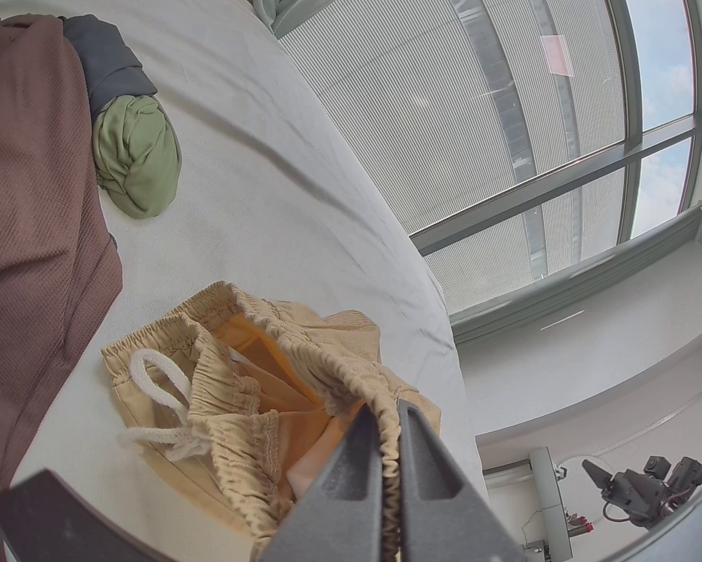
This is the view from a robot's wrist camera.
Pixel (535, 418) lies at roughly 143.2cm from the camera.
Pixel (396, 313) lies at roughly 69.3cm from the camera.
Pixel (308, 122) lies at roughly 66.7cm from the camera.
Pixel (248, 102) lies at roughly 41.6cm from the camera.
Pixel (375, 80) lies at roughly 92.1cm from the camera.
